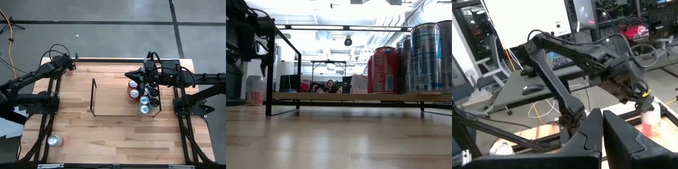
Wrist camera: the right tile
Of the spot at (670, 96) and the corner can at (650, 120), nearest the camera position is the corner can at (650, 120).
Between the spot at (569, 0) and the spot at (550, 106), the one more in the foreground is the spot at (550, 106).
The scene depth at the spot at (453, 39) is 3.2 m.
The actual distance between the spot at (549, 119) and the corner can at (650, 120) is close to 2.0 m.
The spot at (543, 73) lies at roughly 0.6 m from the camera.
